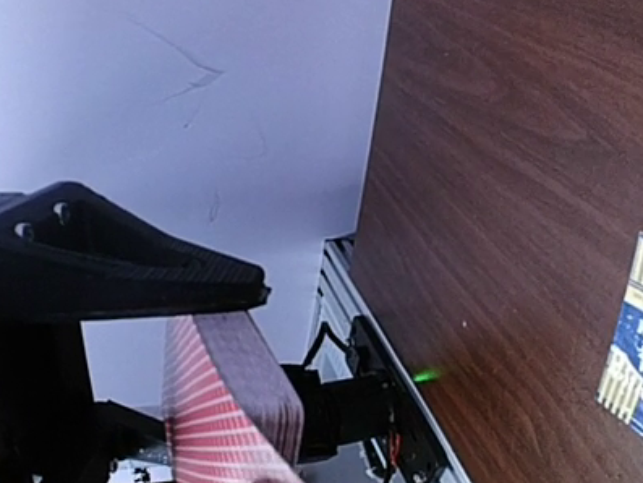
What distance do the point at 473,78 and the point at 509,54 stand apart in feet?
0.143

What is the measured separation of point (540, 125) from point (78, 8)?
1.296 feet

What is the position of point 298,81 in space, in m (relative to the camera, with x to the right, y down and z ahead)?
(-0.021, -0.158, 0.532)

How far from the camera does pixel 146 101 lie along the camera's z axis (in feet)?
1.646

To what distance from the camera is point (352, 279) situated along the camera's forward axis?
0.602 metres

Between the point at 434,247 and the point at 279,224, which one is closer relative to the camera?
the point at 434,247

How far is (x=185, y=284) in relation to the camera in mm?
129

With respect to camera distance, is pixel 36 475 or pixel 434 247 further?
pixel 434 247

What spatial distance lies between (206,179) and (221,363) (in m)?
0.479

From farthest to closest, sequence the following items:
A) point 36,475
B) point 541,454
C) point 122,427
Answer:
point 541,454
point 122,427
point 36,475

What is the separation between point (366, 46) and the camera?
1.718ft

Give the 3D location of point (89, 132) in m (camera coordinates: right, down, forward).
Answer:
(-0.227, -0.107, 0.501)

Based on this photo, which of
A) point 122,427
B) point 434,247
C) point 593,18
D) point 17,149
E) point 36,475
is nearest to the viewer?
point 36,475

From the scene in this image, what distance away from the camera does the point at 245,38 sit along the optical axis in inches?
19.32

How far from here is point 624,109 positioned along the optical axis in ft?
0.804

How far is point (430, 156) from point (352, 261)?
0.198 m

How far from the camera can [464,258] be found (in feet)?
1.316

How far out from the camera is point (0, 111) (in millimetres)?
458

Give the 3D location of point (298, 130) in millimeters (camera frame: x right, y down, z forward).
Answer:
(-23, -116, 567)

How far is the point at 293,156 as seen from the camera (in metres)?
0.585

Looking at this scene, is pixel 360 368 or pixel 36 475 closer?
pixel 36 475

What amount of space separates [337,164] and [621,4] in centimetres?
39.8

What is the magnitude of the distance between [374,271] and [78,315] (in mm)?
438
